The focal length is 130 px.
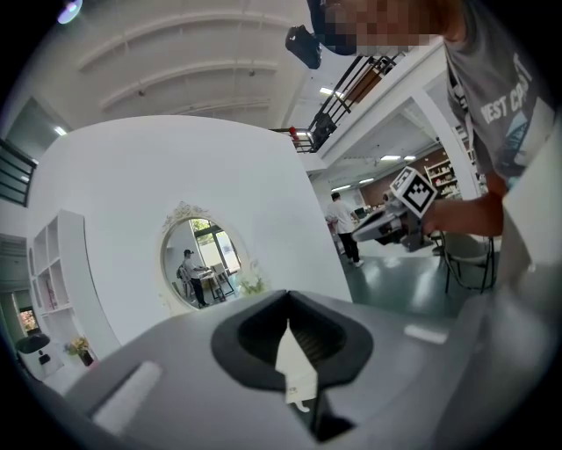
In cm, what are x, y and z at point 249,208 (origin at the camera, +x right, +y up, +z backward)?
(-21.8, 11.2, -84.3)

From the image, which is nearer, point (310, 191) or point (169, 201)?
point (169, 201)

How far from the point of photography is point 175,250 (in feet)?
2.19

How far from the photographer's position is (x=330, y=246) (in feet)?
3.31

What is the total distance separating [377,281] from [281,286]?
7.644ft

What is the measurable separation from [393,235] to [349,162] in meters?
4.17

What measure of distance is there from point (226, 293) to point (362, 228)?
814 mm

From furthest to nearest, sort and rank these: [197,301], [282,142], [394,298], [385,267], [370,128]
[385,267], [370,128], [394,298], [282,142], [197,301]

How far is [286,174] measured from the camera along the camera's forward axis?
1.00 metres

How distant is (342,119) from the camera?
268.1 centimetres

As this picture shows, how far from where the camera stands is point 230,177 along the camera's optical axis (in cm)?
83.5

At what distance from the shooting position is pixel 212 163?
80.6 cm

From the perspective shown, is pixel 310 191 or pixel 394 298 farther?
pixel 394 298

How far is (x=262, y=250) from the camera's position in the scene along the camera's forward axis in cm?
82.6

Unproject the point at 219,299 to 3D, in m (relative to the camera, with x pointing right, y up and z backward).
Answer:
(-0.391, -0.456, -0.711)

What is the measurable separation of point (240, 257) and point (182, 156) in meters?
0.83

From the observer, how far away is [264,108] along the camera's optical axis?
3927 mm
